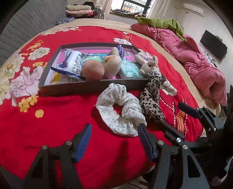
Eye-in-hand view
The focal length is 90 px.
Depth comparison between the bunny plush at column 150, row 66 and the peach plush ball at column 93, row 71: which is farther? The bunny plush.
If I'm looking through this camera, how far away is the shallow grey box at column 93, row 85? 6.2 inches.
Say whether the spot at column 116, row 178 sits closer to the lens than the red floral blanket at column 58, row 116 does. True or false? True.
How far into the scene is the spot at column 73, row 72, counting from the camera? 5.8 inches.
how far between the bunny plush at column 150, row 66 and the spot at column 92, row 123 6.8 inches.
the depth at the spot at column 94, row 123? 5.7 inches.
